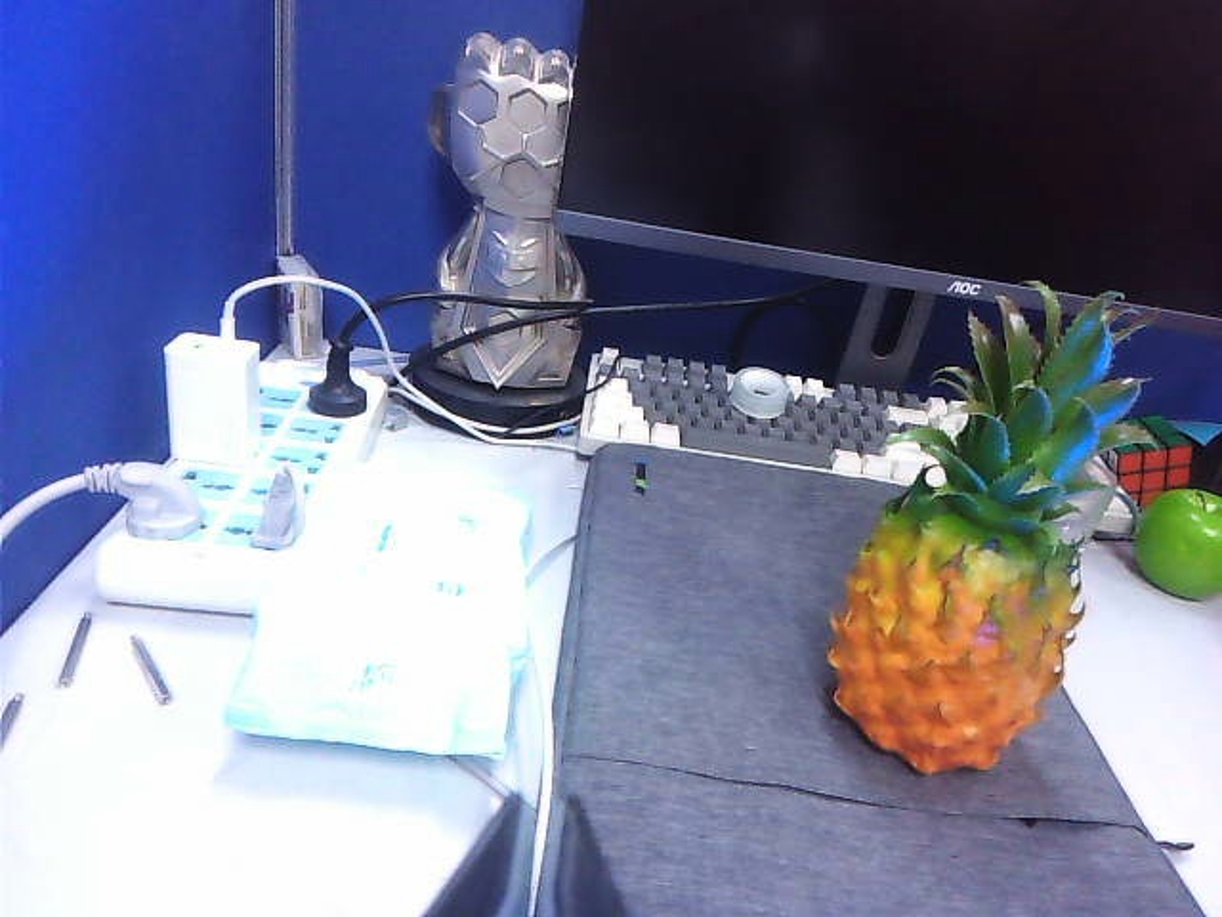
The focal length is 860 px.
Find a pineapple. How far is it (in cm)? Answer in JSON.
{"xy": [951, 629], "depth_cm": 37.3}
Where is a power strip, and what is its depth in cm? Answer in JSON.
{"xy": [210, 572], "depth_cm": 43.3}
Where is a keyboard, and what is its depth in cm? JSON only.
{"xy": [669, 402], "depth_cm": 69.7}
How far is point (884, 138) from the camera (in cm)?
59.6
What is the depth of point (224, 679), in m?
0.407
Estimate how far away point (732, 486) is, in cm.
61.5
